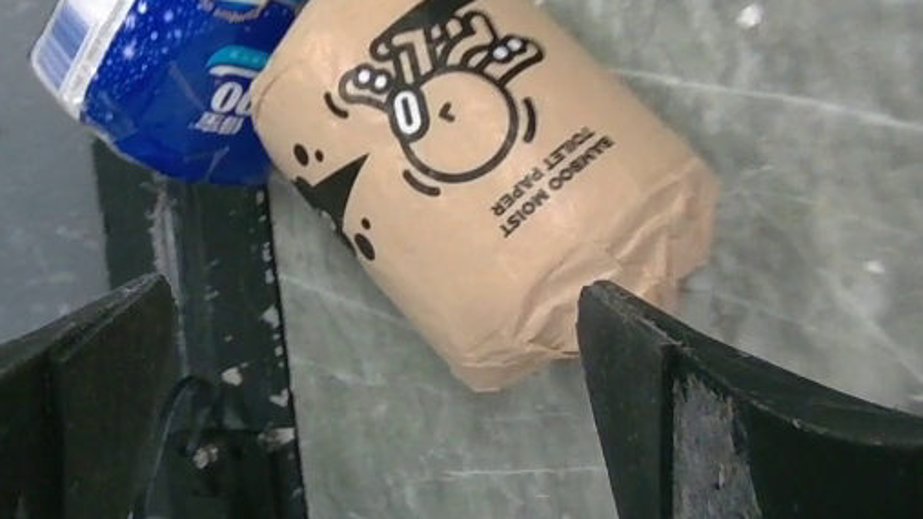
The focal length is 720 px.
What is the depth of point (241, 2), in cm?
25.0
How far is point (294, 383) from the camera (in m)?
0.355
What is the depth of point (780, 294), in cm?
25.7
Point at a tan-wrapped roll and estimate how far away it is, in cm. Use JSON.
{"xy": [492, 175], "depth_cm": 20.1}
